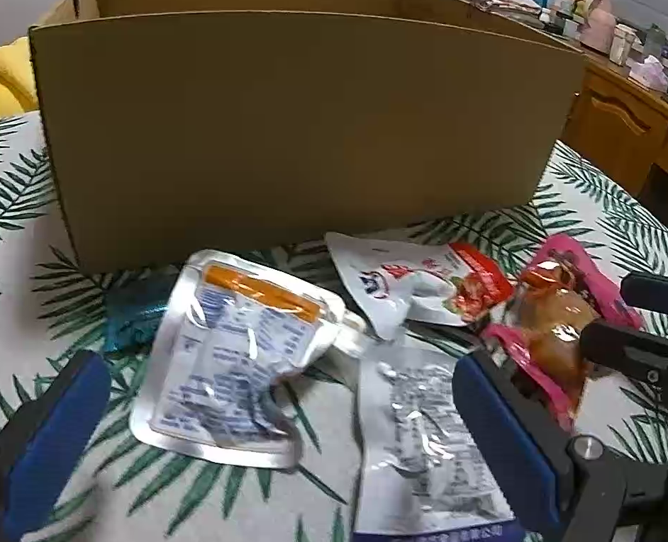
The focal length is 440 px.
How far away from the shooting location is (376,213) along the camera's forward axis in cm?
24.3

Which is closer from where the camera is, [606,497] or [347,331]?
[606,497]

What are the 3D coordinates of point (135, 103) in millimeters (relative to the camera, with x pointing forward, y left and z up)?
(143, 74, 62)

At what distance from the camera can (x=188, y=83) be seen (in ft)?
0.48

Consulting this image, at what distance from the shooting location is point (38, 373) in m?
0.15

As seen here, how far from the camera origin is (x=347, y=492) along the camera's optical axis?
0.468 feet

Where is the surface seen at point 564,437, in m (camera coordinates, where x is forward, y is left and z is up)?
(0.079, -0.049, -0.036)

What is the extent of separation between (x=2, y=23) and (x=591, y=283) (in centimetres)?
211.2

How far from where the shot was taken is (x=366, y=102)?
0.18 m

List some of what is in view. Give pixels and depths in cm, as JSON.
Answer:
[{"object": "small blue packet", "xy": [132, 319], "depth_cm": 16.7}, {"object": "box", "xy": [302, 132], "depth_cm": 18.3}, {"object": "white-and-red pouch", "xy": [408, 284], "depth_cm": 20.3}, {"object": "silver pouch", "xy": [231, 365], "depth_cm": 15.3}, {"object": "yellow plush", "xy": [1, 86], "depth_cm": 58.5}]

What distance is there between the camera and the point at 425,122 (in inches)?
8.20

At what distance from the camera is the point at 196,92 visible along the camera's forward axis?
0.15 metres

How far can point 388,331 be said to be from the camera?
18.4 cm

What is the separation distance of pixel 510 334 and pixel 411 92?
0.388 feet

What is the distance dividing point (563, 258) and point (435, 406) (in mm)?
115

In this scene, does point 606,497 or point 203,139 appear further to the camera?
point 203,139

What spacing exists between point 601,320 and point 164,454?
178 millimetres

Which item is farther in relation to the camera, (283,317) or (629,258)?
(629,258)
